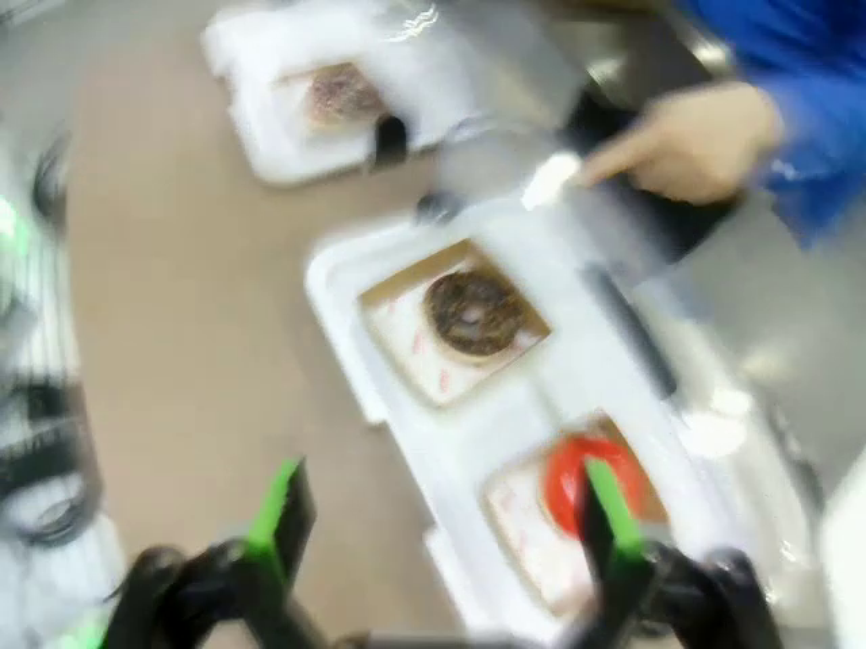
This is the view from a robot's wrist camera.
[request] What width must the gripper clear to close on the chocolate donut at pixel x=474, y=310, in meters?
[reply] about 0.093m
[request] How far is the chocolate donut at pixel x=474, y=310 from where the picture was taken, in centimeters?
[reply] about 45.5cm
